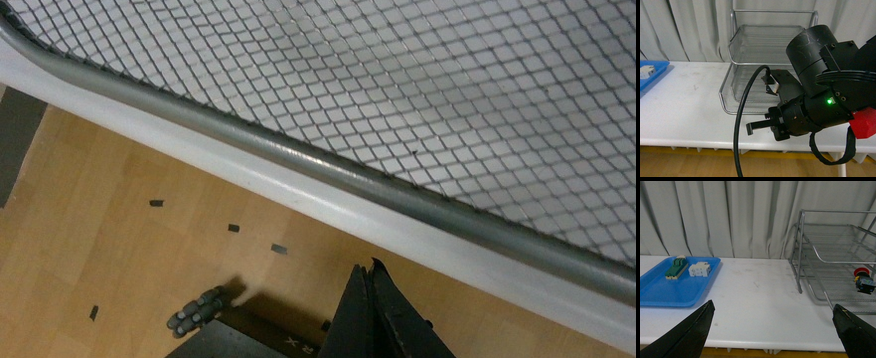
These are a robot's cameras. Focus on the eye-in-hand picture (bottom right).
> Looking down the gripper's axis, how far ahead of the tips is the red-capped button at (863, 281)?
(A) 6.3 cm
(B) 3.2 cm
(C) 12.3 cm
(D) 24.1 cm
D
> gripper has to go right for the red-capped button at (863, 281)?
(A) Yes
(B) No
A
